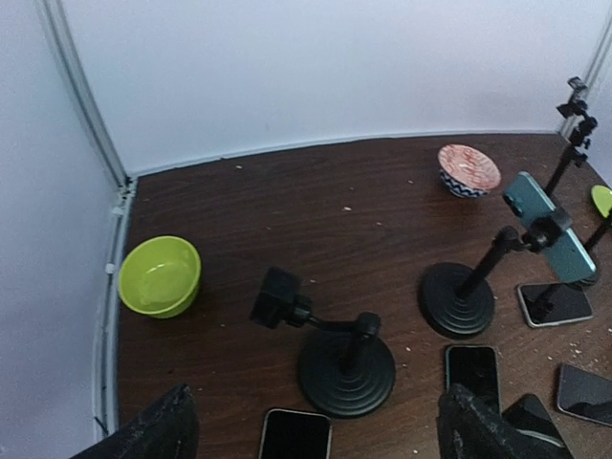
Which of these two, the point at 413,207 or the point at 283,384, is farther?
the point at 413,207

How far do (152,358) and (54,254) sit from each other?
0.19 m

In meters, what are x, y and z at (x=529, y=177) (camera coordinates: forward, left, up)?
(0.298, -0.238, 0.069)

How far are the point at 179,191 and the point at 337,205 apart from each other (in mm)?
274

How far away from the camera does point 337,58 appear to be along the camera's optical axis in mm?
509

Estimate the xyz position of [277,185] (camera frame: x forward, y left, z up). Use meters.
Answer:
(0.535, 0.062, 0.090)

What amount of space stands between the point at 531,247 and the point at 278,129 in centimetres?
48.1

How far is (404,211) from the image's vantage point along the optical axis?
1.662 ft

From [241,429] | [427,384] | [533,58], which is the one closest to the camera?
[241,429]

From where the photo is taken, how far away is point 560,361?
13.59 inches

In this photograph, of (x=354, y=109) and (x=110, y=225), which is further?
(x=354, y=109)

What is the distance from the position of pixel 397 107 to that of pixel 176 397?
2.156 ft

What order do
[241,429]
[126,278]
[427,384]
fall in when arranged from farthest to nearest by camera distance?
1. [126,278]
2. [427,384]
3. [241,429]

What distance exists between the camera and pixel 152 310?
368 millimetres

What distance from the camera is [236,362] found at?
35.4 cm

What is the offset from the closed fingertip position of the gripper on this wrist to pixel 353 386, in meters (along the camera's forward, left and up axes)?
(0.231, -0.041, -0.108)

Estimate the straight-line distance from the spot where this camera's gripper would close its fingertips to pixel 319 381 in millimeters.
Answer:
258

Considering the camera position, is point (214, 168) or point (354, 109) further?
point (354, 109)

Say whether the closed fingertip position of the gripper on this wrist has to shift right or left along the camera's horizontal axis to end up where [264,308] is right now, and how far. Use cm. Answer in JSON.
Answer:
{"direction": "left", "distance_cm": 4.1}

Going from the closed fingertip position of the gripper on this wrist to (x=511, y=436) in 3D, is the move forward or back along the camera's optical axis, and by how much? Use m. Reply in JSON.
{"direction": "back", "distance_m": 0.035}

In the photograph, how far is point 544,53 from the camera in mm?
547

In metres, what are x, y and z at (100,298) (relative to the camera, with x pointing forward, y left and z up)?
(0.437, 0.346, -0.096)

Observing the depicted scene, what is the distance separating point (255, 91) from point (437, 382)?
53.4 cm

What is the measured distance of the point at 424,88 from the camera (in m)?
0.59

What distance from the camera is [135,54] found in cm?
40.6

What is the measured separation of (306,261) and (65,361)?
0.36 metres

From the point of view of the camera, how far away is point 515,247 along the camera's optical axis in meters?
0.30
